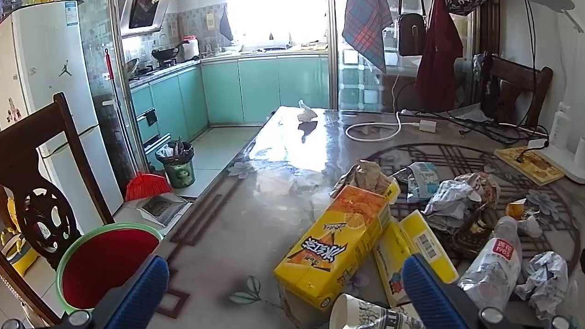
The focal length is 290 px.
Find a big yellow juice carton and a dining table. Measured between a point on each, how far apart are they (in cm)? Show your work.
Big yellow juice carton: pixel (336, 243), depth ~ 26.9 cm
Dining table: pixel (241, 245), depth ~ 34.9 cm
Gap across the image ~ 10.7 cm
Depth gap = 34.9 - 26.9 = 8.0 cm
Straight-line distance = sqrt(gap across the image**2 + depth gap**2) = sqrt(10.7**2 + 8.0**2) = 13.4 cm
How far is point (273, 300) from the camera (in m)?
0.27
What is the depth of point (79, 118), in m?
1.35
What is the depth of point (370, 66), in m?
1.18
